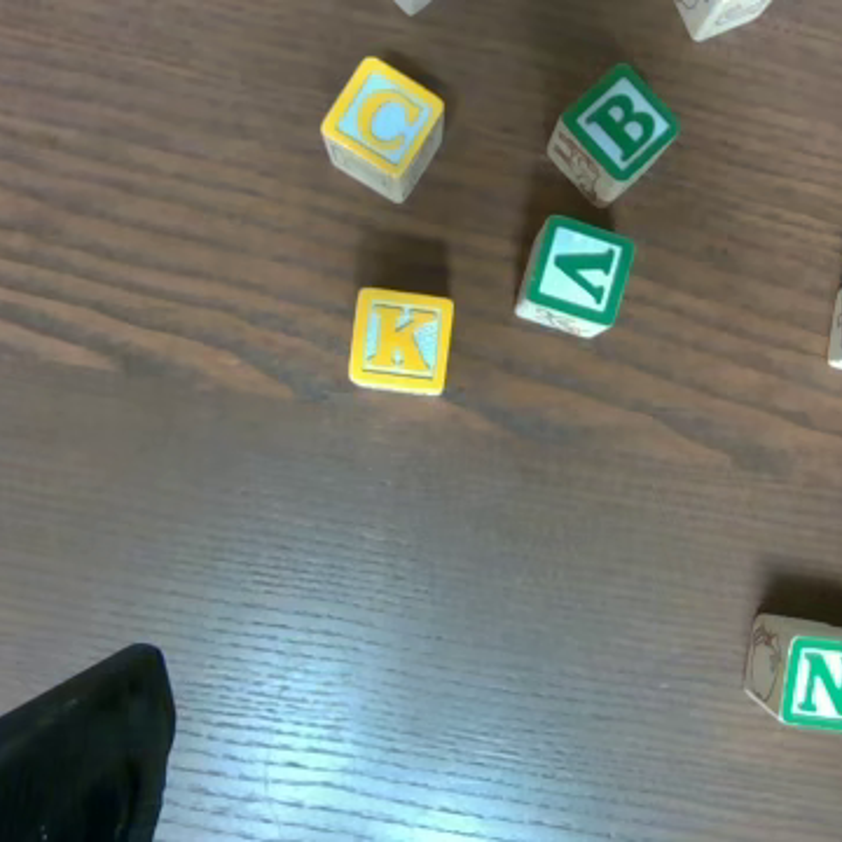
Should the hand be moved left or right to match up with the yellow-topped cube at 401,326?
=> It's left for the yellow-topped cube at 401,326.
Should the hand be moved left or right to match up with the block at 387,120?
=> It's left for the block at 387,120.
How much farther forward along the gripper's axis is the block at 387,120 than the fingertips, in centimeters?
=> Close to 18.7 centimeters.
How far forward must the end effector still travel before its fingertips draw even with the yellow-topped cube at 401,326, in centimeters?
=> I'd say 15.7 centimeters.
